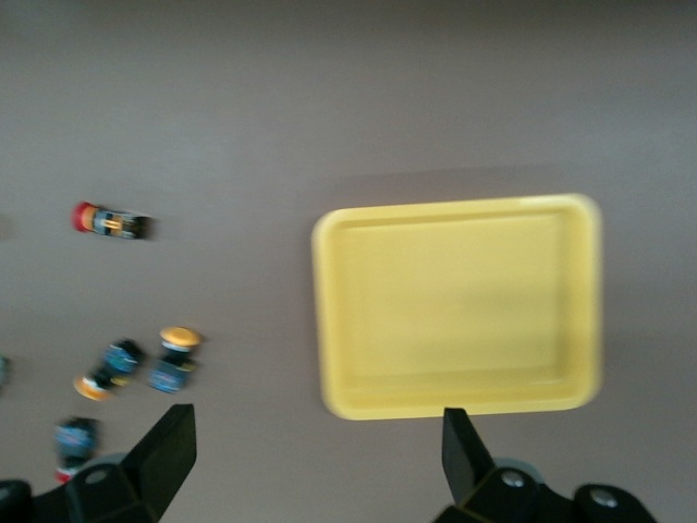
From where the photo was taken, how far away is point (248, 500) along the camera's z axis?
1.899ft

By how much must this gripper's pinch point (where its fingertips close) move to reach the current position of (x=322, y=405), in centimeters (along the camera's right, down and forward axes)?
(-2.7, 12.9, 39.4)

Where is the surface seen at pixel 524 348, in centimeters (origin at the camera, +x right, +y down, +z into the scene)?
(22.2, 10.9, 53.8)

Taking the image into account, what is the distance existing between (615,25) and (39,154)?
2.359ft

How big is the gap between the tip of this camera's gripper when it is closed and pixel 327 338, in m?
0.353

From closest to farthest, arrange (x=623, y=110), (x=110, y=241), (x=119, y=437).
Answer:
(x=623, y=110) < (x=110, y=241) < (x=119, y=437)

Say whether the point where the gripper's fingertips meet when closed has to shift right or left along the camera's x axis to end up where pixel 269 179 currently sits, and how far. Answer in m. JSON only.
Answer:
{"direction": "left", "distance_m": 0.091}

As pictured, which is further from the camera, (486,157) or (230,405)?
(230,405)

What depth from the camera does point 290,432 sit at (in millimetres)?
564

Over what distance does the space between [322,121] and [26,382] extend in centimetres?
53.1

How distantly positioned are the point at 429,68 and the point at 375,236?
0.212 metres

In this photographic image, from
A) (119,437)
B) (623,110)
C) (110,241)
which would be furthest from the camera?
(119,437)

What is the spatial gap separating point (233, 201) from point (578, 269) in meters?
0.434

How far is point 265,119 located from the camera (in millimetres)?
514

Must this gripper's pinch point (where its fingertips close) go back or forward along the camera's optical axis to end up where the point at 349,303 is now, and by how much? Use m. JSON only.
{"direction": "forward", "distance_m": 0.374}

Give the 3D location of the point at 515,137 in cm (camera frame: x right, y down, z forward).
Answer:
(19.9, -15.1, 50.7)

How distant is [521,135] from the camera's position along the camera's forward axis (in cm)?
50.6

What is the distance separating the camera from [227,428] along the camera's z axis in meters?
0.567

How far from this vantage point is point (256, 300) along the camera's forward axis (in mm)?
543

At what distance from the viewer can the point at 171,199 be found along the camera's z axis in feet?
1.740

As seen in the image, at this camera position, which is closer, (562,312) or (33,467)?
(562,312)

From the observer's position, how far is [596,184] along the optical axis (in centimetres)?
51.0

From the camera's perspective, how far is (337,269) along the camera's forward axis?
53.0 centimetres

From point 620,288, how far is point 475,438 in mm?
500

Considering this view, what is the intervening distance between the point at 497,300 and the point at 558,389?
139 mm

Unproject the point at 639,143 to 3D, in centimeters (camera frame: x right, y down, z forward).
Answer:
(34.7, -14.4, 50.2)
